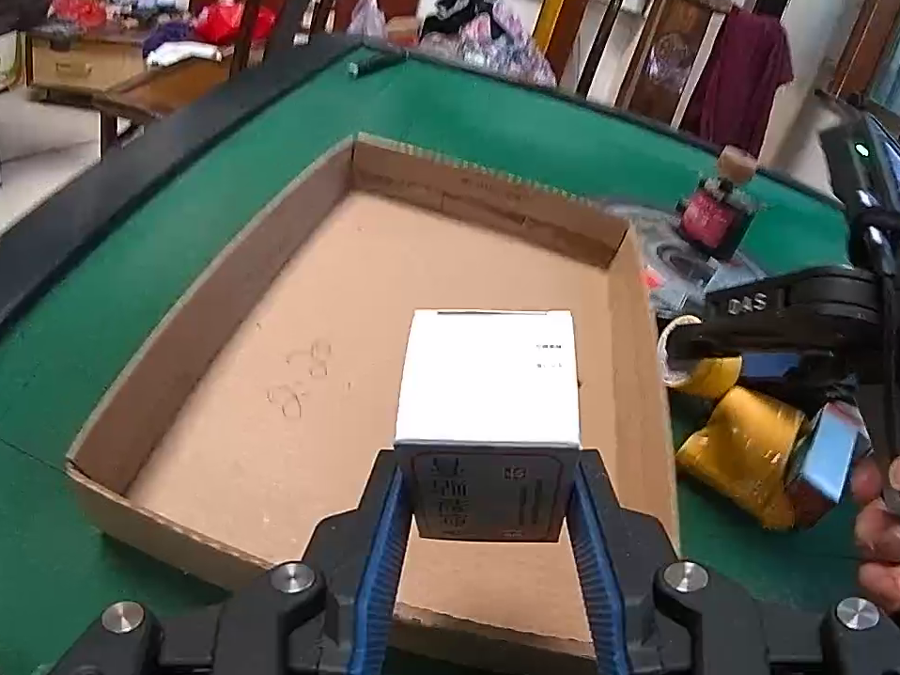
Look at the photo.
Taking the cardboard box at x=248, y=423 as the fixed target, in which direction, right or left, must the white box at x=488, y=398 travel within the frame? left
If the white box at x=488, y=398 were pushed to the cardboard box at x=248, y=423, would it move closer to the viewer or farther from the viewer? farther
Does the white box at x=488, y=398 measure narrower than 1.4 cm? Write 1 for yes and 0 for no. 0
